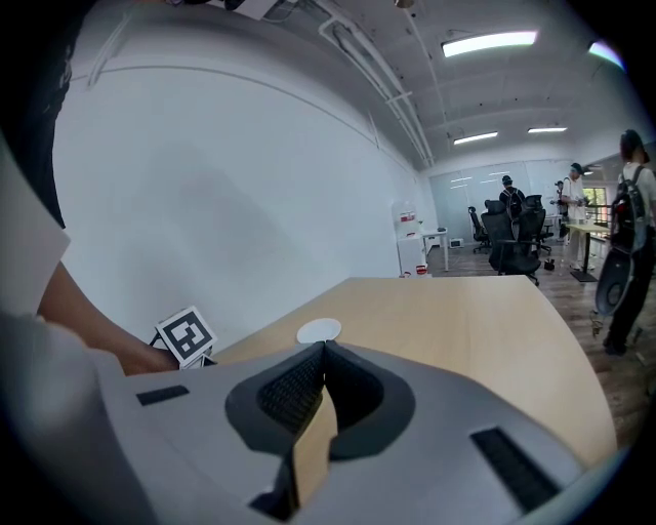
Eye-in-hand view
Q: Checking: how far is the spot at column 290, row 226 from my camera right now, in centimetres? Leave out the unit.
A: 73.2
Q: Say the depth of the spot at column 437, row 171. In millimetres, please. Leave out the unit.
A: 3637
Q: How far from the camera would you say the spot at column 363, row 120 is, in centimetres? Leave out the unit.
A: 147.7
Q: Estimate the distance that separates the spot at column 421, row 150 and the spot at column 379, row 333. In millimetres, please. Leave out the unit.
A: 4157
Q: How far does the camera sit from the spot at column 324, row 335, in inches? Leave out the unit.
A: 18.5
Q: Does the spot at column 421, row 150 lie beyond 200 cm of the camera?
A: yes
